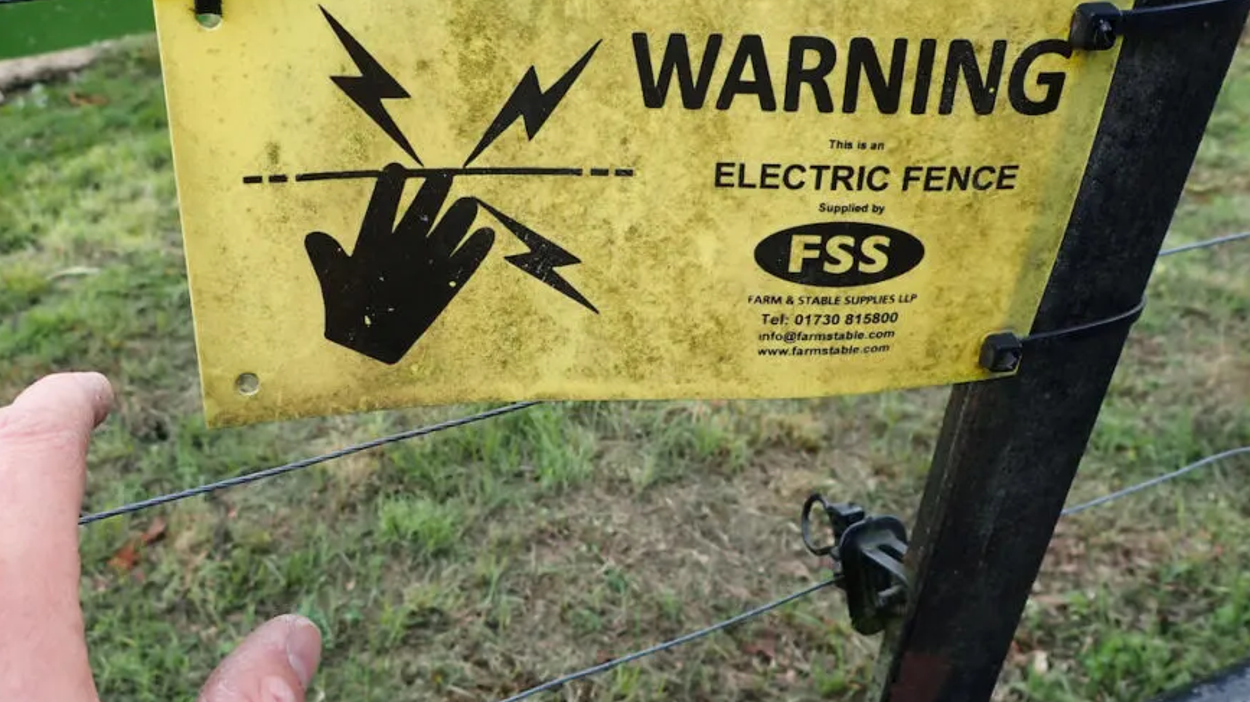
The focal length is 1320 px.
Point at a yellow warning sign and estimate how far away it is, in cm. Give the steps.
Position in the image: (617, 178)
Endpoints: (182, 206), (1090, 140)
Span in the image = sqrt((1090 - 182)^2 + (206 - 140)^2) = 910 px
Actual span: about 19.6 cm
Distance from the camera = focal length * actual span / span in the image = 1320 * 19.6 / 910 = 28.4 cm
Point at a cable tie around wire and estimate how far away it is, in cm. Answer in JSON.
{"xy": [1151, 16], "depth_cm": 28.0}
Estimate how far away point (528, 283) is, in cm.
29.4
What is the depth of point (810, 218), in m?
0.29
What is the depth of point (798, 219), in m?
0.29
